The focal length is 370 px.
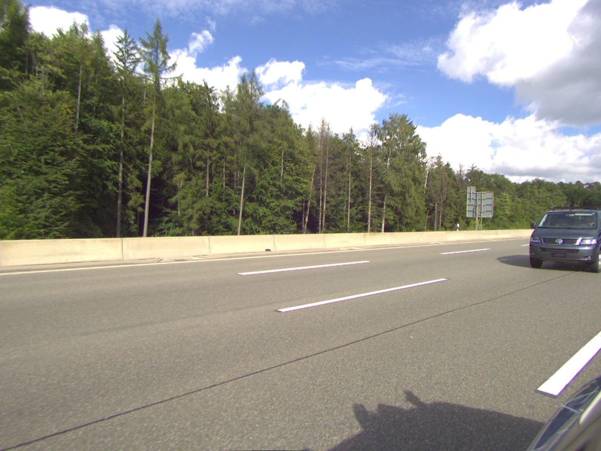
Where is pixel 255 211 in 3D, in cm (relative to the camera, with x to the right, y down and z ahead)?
(-587, -174, 4804)

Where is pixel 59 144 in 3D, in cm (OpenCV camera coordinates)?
(-2084, -678, 3075)

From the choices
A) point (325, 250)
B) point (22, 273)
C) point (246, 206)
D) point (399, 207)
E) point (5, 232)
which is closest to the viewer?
point (22, 273)

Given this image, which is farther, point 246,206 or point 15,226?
point 246,206

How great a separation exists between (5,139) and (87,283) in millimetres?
34051

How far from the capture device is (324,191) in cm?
5920

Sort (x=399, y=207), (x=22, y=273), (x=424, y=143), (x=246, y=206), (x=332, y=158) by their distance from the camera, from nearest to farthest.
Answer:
(x=22, y=273), (x=246, y=206), (x=424, y=143), (x=332, y=158), (x=399, y=207)

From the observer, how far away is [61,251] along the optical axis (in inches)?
451

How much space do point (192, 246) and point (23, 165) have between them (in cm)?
2491

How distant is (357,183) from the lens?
58.6m

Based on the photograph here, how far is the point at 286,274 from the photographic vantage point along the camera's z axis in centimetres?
1030

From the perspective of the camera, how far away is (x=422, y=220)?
249 feet

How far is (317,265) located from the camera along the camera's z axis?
12.4m

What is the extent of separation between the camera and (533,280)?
10162 millimetres

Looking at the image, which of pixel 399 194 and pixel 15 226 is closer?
pixel 15 226

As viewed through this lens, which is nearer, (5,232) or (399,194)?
(5,232)

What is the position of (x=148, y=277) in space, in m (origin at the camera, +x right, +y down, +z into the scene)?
(-3.86, 1.27, 9.23)

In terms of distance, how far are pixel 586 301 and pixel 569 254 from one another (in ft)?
19.2

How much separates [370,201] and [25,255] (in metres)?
55.0

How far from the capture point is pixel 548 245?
42.5ft

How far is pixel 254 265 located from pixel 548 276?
8.53m

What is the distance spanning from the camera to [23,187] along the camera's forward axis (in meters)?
30.4

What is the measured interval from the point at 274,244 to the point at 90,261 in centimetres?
810
